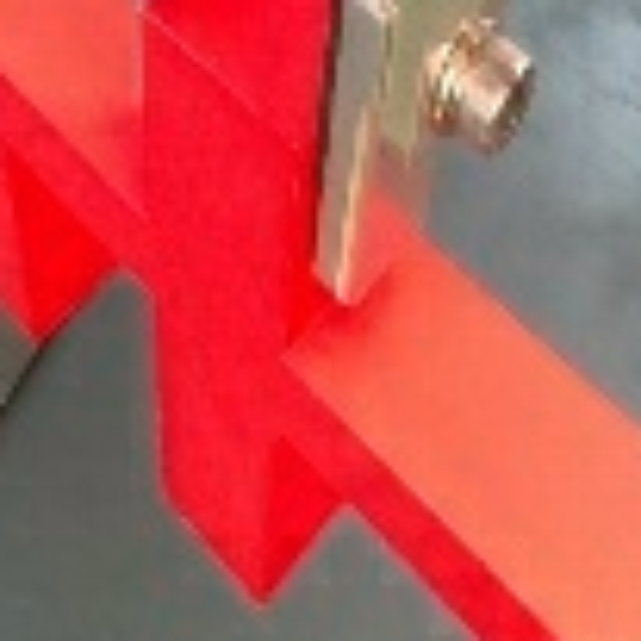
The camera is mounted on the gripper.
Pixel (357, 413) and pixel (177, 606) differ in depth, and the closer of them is pixel (357, 413).
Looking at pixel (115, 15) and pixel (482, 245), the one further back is pixel (482, 245).
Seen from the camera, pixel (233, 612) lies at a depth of 15.8 in.
